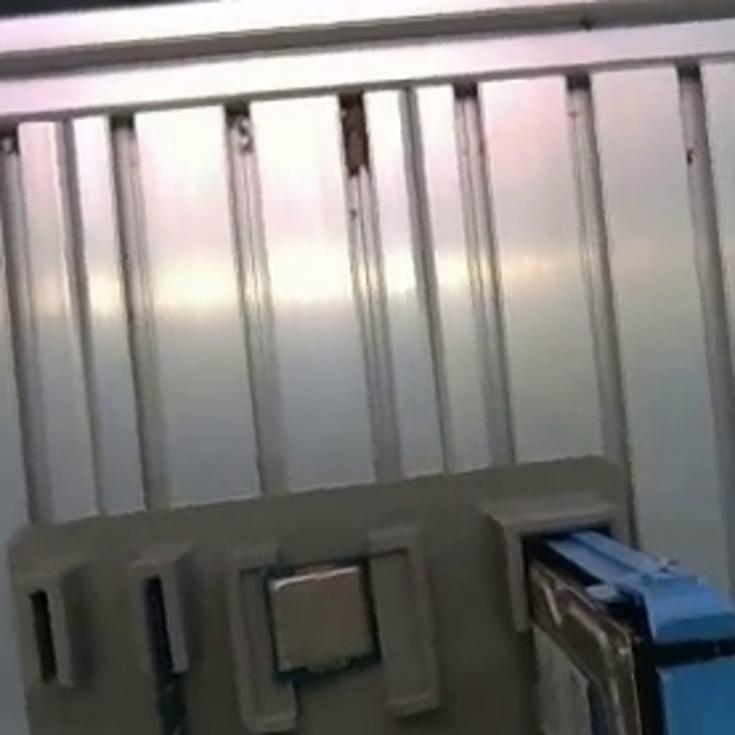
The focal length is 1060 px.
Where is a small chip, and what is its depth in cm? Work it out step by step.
Pixel: (325, 619)
Edge pixels: (314, 565), (327, 673)
Size in the image = sqrt((327 - 314)^2 + (673 - 565)^2) = 109 px
True size: about 3.6 cm
Depth = focal length * true size / size in the image = 1060 * 3.6 / 109 = 35.0 cm
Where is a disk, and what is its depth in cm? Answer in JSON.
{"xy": [643, 704], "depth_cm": 21.0}
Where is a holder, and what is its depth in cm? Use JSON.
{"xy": [107, 720], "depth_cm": 35.0}
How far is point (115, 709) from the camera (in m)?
0.350
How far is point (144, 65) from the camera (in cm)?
37.1
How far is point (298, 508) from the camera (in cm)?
35.4
